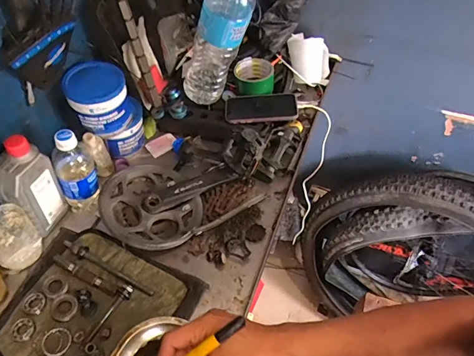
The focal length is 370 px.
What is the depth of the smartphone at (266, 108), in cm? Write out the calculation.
Edges: (224, 111), (297, 106)
Actual size across the line of sight ~ 15.5 cm
Apparent size = sqrt((297 - 224)**2 + (111 - 106)**2) = 73 px
Depth = focal length * actual size / apparent size = 370 * 15.5 / 73 = 78.6 cm
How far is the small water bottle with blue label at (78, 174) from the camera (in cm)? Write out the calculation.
Edges: (59, 129), (87, 206)
Actual size across the line of sight ~ 14.1 cm
Apparent size = sqrt((87 - 59)**2 + (206 - 129)**2) = 82 px
Depth = focal length * actual size / apparent size = 370 * 14.1 / 82 = 63.6 cm
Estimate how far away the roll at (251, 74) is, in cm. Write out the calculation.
Edges: (233, 74), (274, 74)
Actual size across the line of sight ~ 9.2 cm
Apparent size = 274 - 233 = 41 px
Depth = focal length * actual size / apparent size = 370 * 9.2 / 41 = 83.0 cm
